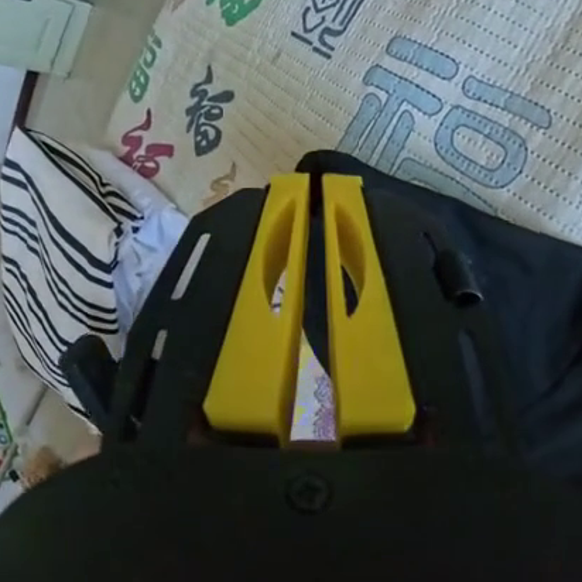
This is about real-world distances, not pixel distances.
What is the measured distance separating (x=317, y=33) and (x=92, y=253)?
0.972ft

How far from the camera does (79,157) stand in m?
0.429

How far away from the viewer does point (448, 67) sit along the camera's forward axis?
0.692 feet

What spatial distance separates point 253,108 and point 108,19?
176.4 centimetres

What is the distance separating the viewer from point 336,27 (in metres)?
0.255

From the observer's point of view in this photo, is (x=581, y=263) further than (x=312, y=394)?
No

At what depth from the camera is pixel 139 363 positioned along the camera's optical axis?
7.3cm

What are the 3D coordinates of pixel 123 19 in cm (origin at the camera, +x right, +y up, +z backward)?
(-76.3, 114.1, -135.0)

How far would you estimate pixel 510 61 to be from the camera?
0.186 meters

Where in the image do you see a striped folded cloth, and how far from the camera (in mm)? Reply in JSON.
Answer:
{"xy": [52, 262], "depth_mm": 408}

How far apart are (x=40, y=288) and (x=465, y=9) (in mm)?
540

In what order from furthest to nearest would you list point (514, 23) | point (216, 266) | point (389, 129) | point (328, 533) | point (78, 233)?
point (78, 233)
point (389, 129)
point (514, 23)
point (216, 266)
point (328, 533)

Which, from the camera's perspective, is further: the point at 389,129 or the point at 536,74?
the point at 389,129

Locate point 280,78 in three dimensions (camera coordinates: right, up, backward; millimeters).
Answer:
(-10, 176, -296)

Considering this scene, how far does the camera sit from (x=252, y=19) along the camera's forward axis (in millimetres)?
305

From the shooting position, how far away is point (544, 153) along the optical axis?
188mm

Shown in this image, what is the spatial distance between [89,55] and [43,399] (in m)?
1.625

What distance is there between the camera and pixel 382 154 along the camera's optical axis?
0.254m
